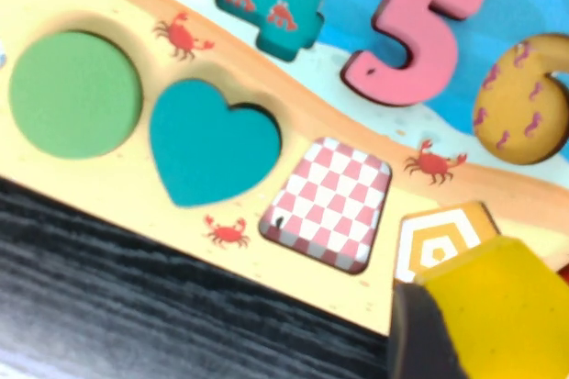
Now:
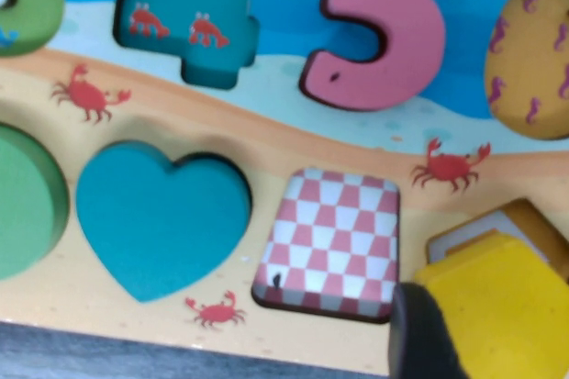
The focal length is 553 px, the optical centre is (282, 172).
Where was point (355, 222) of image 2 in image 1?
[352, 191]
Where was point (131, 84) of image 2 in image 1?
[216, 38]
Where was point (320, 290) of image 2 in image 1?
[311, 238]
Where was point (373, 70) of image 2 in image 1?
[398, 75]
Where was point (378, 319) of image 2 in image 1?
[349, 272]
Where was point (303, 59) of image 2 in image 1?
[348, 54]
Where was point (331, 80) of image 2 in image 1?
[367, 73]
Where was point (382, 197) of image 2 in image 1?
[377, 176]
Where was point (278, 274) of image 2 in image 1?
[281, 217]
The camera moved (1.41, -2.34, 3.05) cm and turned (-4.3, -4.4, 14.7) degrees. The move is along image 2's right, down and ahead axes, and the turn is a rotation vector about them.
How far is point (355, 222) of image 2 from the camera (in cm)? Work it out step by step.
Same point in image 1: (352, 191)
Lens distortion: small
Without the rotation = (352, 191) rotated by (4.3, 4.4, -14.7) degrees = (393, 126)
Disparity in y = 126 - 222 = -96 px
Pixels from centre = 126 - 172 = -46 px
Depth = (focal length · move down - pixels from centre · move ahead) / disparity = (553 · (-2.34) - (-46) · 3.05) / (-96) = (-1294.02 - (-140.3)) / (-96) = -1153.72 / (-96) = 12.0 cm
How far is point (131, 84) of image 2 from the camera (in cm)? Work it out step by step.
Same point in image 1: (216, 38)
Lens distortion: small
Without the rotation = (216, 38) rotated by (4.3, 4.4, -14.7) degrees = (220, 11)
Disparity in x = 220 - 131 = 89 px
Pixels from centre = 220 - 282 = -62 px
Depth = (focal length · move right - pixels from centre · move ahead) / disparity = (553 · 1.41 - (-62) · 3.05) / 89 = (779.73 - (-189.1)) / 89 = 968.83 / 89 = 10.9 cm
